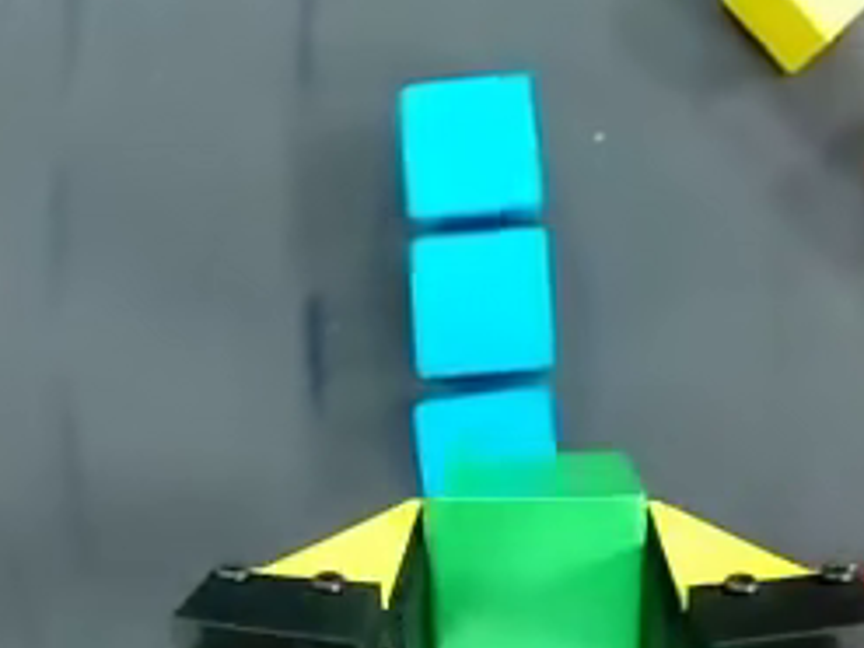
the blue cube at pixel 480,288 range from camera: 16 cm
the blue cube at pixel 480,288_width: 3 cm
